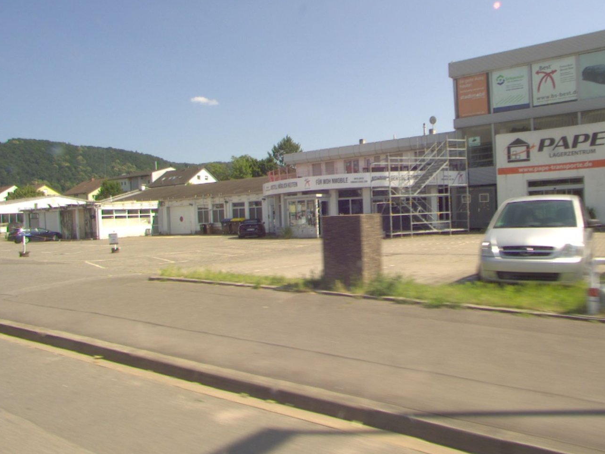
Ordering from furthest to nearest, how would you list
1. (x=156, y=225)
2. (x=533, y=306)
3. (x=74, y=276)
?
(x=156, y=225), (x=74, y=276), (x=533, y=306)

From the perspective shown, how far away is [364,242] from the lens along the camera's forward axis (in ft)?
24.3

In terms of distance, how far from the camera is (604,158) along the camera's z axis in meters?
24.3

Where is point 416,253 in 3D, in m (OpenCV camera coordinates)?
(4.22, 0.94, 16.93)

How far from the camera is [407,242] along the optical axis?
72.7ft

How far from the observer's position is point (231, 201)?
4712 centimetres

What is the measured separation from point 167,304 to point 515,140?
84.0 feet

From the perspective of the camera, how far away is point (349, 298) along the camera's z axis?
22.9 feet

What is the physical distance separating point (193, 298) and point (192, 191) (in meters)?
49.0

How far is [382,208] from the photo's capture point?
91.1ft

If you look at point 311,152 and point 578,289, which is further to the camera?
point 311,152

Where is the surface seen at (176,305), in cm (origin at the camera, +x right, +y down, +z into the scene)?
(-190, 116, 735)

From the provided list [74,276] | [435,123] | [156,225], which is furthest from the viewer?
[156,225]

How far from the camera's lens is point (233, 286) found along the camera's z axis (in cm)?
857

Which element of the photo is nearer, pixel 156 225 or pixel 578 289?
pixel 578 289

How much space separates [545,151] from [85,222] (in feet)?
143

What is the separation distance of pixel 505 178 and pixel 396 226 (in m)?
7.28

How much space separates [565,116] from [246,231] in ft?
74.3

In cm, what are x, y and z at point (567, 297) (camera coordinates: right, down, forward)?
(345, 89, 578)

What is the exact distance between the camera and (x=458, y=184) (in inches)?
1163

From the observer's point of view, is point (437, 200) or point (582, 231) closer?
point (582, 231)

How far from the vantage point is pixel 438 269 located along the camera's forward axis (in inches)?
453

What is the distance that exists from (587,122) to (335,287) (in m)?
27.7
